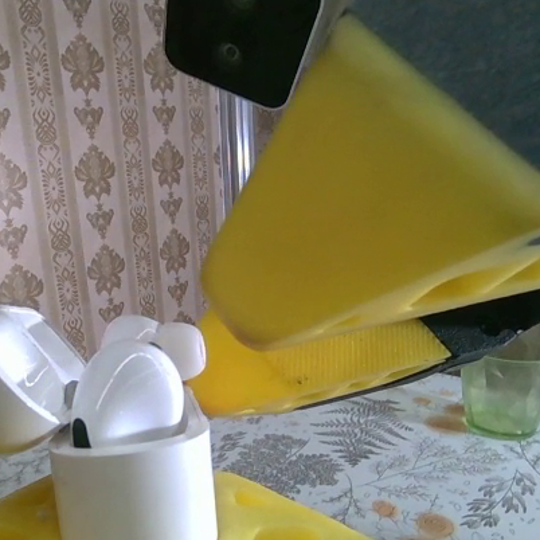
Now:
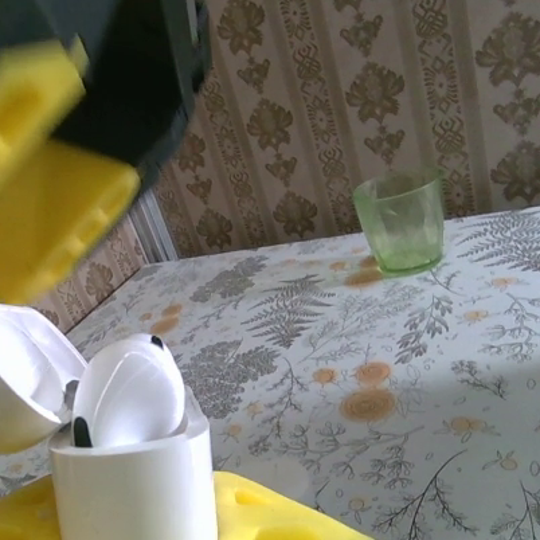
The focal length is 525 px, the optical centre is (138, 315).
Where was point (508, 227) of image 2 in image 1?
out of view
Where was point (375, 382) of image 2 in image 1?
[435, 535]
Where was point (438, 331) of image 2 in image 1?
[514, 508]
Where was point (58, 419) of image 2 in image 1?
on the gripper
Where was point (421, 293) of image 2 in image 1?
[504, 462]
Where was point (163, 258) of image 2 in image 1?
hidden
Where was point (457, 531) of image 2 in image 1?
out of view
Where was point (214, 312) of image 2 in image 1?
hidden
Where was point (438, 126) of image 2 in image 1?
out of view
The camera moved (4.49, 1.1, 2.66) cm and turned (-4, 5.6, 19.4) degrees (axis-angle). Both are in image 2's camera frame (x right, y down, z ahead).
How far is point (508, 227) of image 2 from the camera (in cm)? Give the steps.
Same point in image 1: out of view, so can't triangulate
Depth ~ 54.3 cm
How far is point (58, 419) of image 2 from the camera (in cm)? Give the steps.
Same point in image 1: it moves with the camera, so can't triangulate
Depth ~ 6.7 cm
